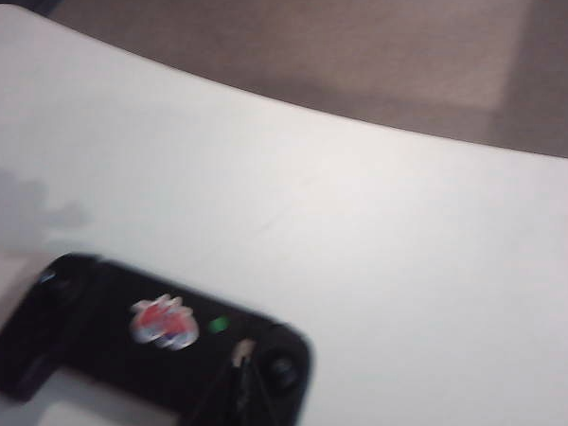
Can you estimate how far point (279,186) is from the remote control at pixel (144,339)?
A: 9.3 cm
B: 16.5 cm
B
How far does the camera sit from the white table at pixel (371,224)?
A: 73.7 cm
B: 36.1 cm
B
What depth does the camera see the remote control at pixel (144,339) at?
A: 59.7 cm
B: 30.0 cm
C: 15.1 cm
B
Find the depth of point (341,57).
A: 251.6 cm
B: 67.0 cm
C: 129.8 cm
C
